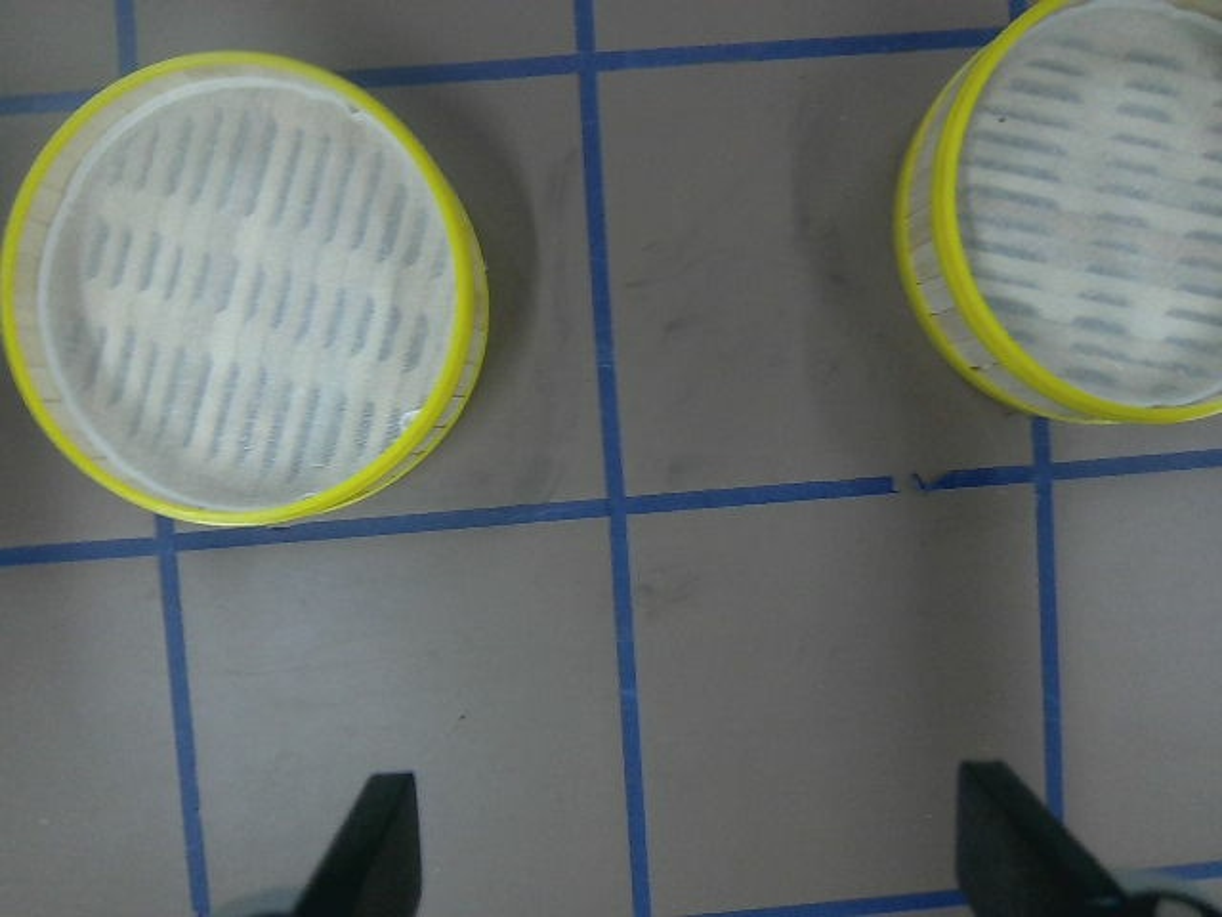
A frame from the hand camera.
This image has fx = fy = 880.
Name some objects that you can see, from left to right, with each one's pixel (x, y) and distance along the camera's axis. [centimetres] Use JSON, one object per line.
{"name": "round yellow-rimmed basket", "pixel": [237, 287], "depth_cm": 43.2}
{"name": "round yellow-rimmed basket", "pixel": [1058, 205], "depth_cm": 46.3}

